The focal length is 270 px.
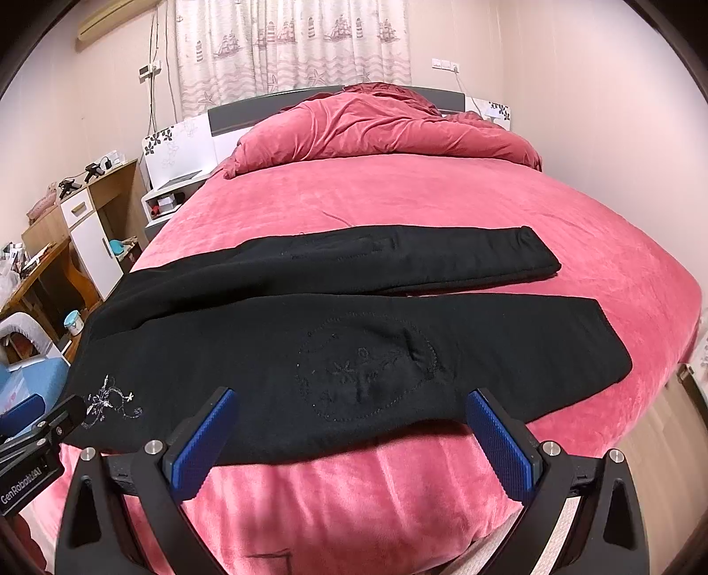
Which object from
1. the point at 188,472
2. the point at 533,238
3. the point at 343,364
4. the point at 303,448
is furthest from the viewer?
the point at 533,238

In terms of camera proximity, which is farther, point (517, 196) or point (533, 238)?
point (517, 196)

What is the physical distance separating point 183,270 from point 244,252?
125 mm

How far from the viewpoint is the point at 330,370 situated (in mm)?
258

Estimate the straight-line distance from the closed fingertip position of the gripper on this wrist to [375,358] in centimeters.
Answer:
14.0

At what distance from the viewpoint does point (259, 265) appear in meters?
0.316

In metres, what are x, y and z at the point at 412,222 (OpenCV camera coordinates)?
(0.114, -0.161, 0.492)

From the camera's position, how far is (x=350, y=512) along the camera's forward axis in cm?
16.7

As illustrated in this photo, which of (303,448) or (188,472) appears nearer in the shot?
(188,472)

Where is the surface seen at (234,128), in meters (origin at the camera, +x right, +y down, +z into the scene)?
(-0.784, -1.185, 1.403)

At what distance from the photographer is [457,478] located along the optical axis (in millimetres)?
180

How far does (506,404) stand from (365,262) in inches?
9.05

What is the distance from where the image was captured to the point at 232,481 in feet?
0.600

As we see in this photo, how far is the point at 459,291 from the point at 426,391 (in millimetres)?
179

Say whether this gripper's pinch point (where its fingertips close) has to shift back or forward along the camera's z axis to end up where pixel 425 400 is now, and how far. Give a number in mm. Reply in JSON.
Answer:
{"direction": "forward", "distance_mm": 73}

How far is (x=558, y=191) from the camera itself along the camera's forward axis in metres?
0.754

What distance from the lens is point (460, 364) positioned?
0.253m

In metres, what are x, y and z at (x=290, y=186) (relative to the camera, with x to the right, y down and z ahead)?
(-0.181, -0.353, 0.732)

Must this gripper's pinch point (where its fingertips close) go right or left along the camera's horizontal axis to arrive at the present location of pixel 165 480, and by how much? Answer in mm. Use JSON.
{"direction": "left", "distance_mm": 53}

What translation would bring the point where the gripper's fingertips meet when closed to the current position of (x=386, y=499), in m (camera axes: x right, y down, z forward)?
(0.025, 0.114, 0.045)

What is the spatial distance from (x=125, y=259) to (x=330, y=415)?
1940 millimetres

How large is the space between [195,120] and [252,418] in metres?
1.971

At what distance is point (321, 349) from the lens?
27.6cm

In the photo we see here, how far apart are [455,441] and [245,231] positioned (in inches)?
20.16

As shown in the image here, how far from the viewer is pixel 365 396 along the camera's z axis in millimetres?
234

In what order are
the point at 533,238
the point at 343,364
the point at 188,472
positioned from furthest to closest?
the point at 533,238 → the point at 343,364 → the point at 188,472

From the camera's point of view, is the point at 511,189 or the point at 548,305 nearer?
the point at 548,305
